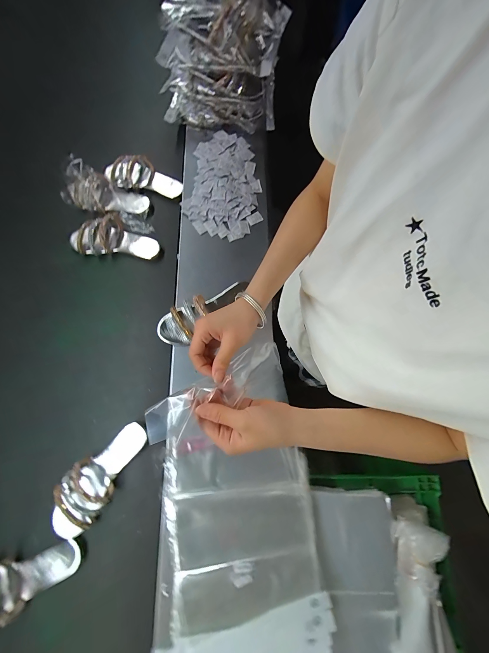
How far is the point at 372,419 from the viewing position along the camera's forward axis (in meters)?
0.301

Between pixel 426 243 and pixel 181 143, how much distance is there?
0.877 m

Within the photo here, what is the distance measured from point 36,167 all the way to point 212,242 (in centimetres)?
91.1

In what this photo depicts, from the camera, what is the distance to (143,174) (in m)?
0.776

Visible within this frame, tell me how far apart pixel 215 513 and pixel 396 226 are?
1.850 ft

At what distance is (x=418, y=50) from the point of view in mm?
171

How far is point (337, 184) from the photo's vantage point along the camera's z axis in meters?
0.287

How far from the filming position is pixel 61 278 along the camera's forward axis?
0.661m

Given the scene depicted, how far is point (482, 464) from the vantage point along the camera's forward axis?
221 millimetres

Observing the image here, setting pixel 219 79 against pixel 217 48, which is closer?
pixel 217 48

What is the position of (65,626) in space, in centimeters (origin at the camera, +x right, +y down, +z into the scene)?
(-34.1, 57.1, 49.3)

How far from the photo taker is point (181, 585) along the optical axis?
1.559ft

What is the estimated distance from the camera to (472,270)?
17.7 centimetres

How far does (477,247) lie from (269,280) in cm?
21.5

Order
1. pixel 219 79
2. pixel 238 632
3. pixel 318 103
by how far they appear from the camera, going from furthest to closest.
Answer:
pixel 219 79
pixel 238 632
pixel 318 103

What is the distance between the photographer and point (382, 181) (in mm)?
215

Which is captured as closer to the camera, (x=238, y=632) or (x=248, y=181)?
(x=238, y=632)

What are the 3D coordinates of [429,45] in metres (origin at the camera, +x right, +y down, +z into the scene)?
(0.119, -0.181, 0.167)

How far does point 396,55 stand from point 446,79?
0.043 metres

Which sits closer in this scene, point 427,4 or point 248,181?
point 427,4

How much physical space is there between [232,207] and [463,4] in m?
0.589

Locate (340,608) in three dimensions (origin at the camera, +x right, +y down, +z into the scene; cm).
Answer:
(18.2, 53.4, 49.1)

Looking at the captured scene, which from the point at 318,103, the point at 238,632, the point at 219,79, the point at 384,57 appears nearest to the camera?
the point at 384,57
